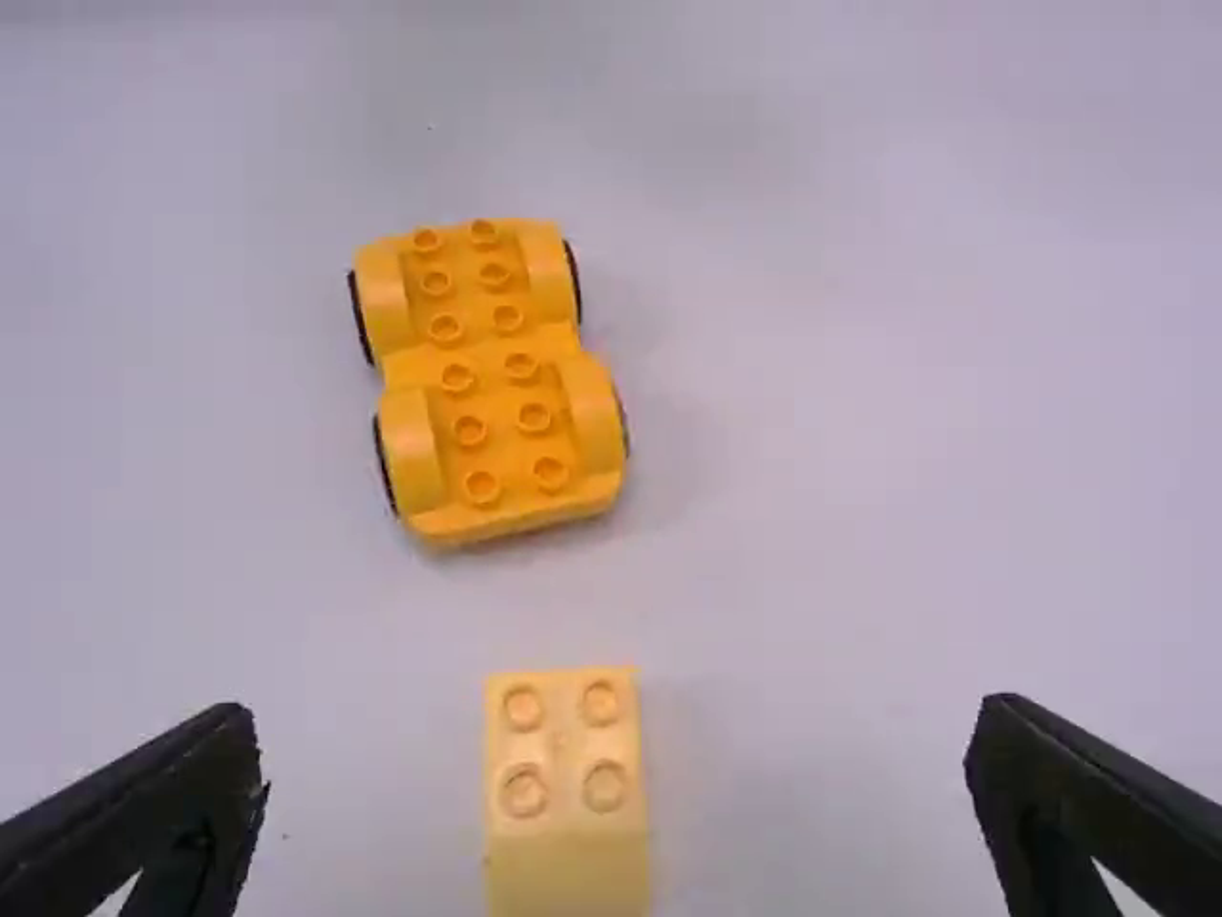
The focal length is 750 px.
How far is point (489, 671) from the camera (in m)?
0.176
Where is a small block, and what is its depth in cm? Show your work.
Pixel: (569, 784)
Endpoints: (485, 791), (644, 791)
Size in pixels = 644 - 485 = 159 px
Actual size ~ 3.1 cm
Distance = focal length * actual size / size in pixels = 750 * 3.1 / 159 = 14.6 cm
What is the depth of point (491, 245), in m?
0.207
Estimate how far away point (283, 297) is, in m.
0.224
